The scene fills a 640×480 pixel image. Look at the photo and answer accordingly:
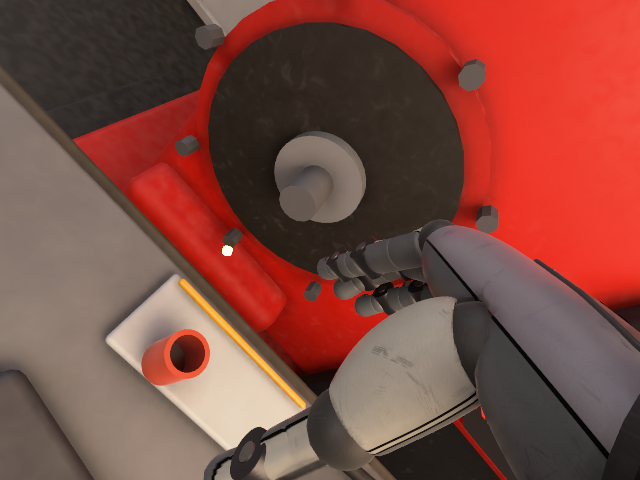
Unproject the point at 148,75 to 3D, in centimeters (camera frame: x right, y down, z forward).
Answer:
(-81.0, -77.7, 172.9)

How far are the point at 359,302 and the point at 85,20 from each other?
6.604 ft

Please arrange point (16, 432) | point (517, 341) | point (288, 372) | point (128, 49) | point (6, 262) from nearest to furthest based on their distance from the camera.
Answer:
point (517, 341)
point (16, 432)
point (6, 262)
point (288, 372)
point (128, 49)

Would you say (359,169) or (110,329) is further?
(359,169)

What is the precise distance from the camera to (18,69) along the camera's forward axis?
1.320 meters

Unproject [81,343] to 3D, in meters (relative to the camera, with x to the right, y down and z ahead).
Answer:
(-0.259, 0.112, 0.397)

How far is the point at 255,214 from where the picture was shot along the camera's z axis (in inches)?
33.05

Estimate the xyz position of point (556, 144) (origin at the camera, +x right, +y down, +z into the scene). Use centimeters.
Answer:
(37.7, -15.2, 58.4)

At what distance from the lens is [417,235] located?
125mm

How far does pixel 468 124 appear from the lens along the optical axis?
0.580m

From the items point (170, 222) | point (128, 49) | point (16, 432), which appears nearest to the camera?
point (16, 432)

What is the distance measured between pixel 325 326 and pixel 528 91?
29.75 inches

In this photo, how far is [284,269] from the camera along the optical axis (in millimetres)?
991

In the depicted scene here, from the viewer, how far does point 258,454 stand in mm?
97

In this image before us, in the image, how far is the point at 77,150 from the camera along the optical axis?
0.490m

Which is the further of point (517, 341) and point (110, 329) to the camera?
point (110, 329)

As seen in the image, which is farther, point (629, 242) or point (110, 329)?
point (629, 242)

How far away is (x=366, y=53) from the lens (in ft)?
1.845

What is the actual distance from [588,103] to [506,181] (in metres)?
0.159

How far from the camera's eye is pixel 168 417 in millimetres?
430

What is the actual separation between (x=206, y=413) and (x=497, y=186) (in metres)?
0.588

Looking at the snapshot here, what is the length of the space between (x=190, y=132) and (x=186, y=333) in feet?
1.958

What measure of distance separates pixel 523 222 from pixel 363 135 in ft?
1.103
